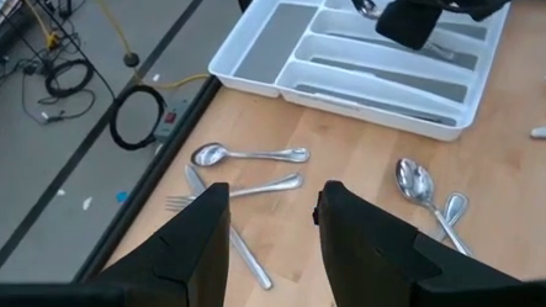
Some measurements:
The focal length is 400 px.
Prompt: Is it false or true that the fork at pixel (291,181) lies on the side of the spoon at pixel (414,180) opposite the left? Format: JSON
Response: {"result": "false"}

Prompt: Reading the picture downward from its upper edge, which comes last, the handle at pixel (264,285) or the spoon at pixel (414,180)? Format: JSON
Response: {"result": "the handle"}

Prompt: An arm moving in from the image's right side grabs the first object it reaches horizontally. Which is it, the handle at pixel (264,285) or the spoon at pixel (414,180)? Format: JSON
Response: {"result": "the spoon"}

